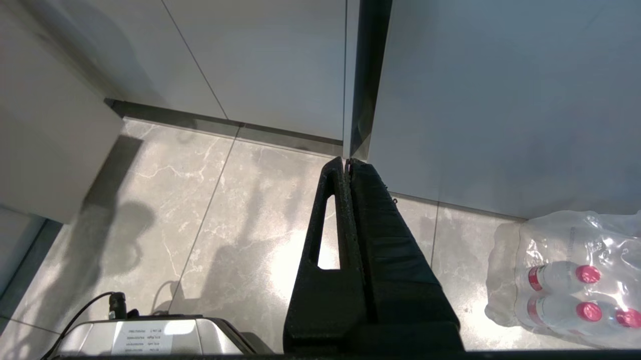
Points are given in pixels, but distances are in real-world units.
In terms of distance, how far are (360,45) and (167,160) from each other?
63.8cm

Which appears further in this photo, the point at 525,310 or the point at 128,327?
the point at 525,310

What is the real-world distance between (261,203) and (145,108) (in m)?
0.480

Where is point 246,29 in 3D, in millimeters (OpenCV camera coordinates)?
(-126, -254, 537)

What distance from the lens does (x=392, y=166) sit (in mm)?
686

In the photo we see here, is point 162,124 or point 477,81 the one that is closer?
point 477,81

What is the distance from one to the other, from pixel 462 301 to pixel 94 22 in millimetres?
958

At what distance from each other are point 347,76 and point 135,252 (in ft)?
2.191

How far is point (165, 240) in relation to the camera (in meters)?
0.811

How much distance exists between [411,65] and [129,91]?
0.724 m

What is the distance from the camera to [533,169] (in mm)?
564

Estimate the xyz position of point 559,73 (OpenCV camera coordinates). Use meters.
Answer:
(0.284, -0.128, 0.379)

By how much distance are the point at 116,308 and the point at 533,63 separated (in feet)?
2.467

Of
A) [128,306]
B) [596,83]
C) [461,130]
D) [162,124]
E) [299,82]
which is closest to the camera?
[596,83]

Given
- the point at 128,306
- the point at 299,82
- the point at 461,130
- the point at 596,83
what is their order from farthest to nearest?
the point at 128,306
the point at 299,82
the point at 461,130
the point at 596,83

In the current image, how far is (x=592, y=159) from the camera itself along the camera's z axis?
19.66 inches

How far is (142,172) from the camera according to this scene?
0.883 metres

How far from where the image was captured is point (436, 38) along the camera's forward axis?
14.92 inches

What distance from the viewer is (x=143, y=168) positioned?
888 millimetres

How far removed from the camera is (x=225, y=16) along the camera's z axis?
52.3cm

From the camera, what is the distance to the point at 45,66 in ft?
2.285

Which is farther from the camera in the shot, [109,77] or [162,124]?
[162,124]

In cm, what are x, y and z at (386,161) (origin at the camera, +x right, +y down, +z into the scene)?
(13.6, -4.1, 67.6)
